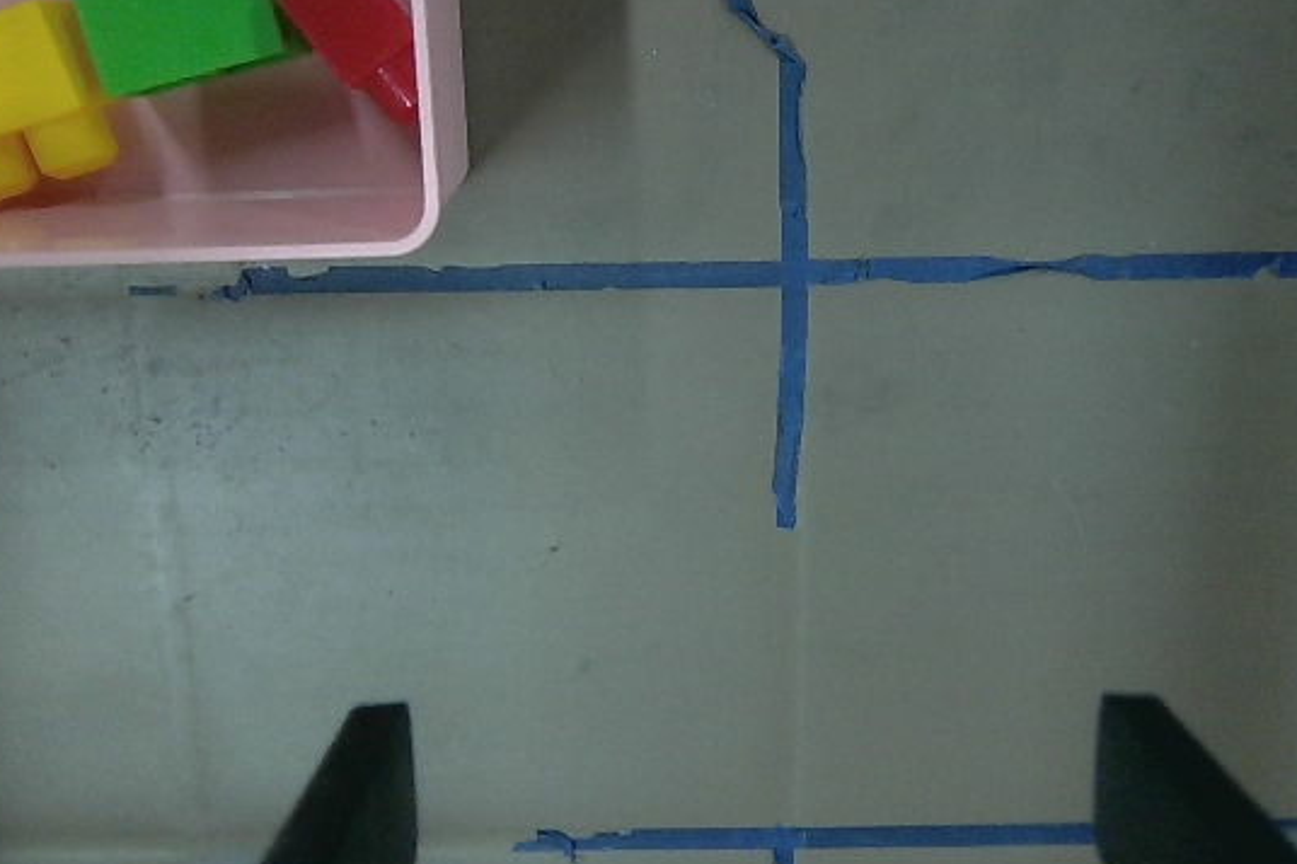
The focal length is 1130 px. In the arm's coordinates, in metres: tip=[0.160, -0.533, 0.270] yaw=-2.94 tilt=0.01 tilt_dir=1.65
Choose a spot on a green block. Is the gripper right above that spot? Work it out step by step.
Green block: pixel (194, 15)
Spot straight below the gripper: (700, 380)
Offset right in the image ≈ -0.167 m
Offset up in the image ≈ 0.134 m
Image right, in the arm's axes = (cos(yaw), sin(yaw)) = (cos(-2.94), sin(-2.94)) = (-0.980, -0.200)
Image up, in the arm's axes = (-sin(yaw), cos(yaw)) = (0.200, -0.980)
Move = offset right × image right + offset up × image up = -0.167 × (-0.980, -0.200) + 0.134 × (0.200, -0.980) = (0.190, -0.098) m
Target = tip + move = (0.160, -0.533) + (0.190, -0.098) = (0.350, -0.631) m
Length of the move = √(0.190² + (-0.098)²) = 0.214 m
Lined up (within 0.02 m)? 0.214 ≥ 0.02, so no
